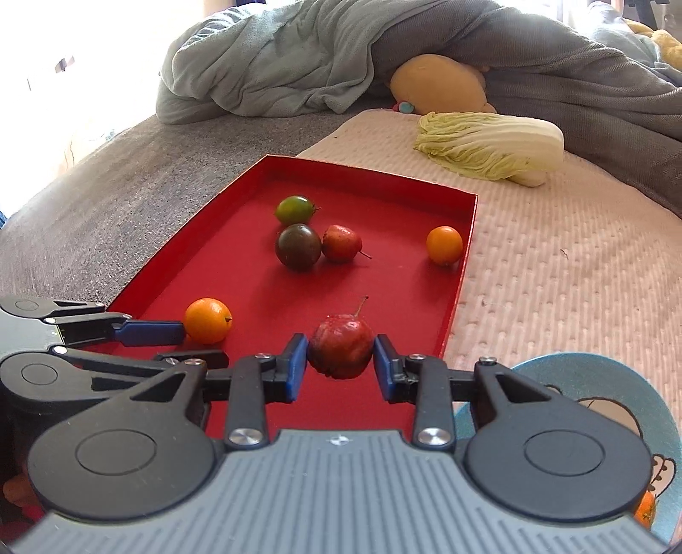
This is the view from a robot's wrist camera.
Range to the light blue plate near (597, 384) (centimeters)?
15.1
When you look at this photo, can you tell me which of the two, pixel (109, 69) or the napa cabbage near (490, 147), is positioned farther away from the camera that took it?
pixel (109, 69)
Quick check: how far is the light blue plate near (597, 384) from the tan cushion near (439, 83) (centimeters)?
48.6
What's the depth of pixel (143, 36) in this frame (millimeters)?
1213
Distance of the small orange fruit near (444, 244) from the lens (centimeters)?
24.7
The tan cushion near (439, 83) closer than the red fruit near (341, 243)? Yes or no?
no
